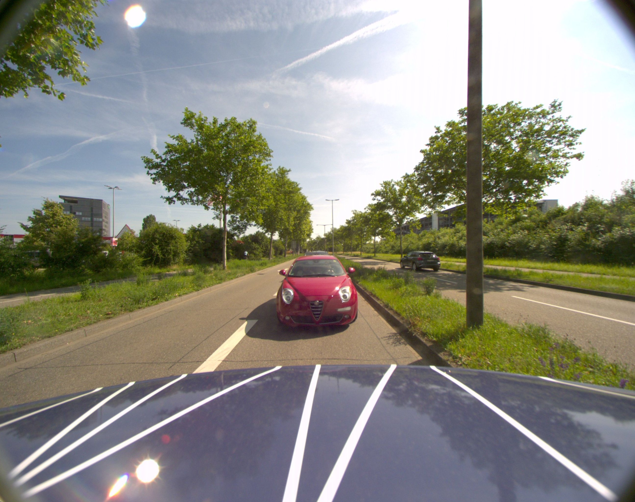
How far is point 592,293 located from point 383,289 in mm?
7522

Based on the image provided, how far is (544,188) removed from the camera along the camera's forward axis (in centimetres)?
1215

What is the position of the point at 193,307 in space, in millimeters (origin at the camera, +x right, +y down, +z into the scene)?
(-4046, 1721, 7193)

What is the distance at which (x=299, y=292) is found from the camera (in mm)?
4484

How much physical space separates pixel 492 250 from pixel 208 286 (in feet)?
106

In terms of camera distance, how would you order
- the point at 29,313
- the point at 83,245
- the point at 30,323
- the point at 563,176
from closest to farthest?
the point at 30,323, the point at 29,313, the point at 83,245, the point at 563,176

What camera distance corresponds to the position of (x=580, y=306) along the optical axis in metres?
6.74

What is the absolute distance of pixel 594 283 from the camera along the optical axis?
9934mm

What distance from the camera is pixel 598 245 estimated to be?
57.8ft

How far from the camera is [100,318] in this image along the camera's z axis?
17.3 feet

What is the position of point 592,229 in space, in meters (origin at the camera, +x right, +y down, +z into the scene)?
(23.91, -2.08, 19.46)

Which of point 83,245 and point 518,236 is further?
point 518,236

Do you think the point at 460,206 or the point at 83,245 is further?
the point at 460,206

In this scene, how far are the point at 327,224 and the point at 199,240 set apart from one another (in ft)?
169

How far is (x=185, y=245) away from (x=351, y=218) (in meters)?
48.2

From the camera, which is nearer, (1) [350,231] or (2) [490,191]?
(2) [490,191]

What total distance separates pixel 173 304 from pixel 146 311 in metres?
1.00

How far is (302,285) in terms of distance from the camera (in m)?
4.96

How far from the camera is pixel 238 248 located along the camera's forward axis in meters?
37.0

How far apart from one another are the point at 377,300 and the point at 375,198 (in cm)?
2695

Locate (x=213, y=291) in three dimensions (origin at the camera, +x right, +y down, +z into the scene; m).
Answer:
(-4.52, 1.62, 9.57)

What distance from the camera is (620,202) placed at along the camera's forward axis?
2048 cm

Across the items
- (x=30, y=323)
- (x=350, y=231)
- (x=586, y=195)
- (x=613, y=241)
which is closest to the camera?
(x=30, y=323)
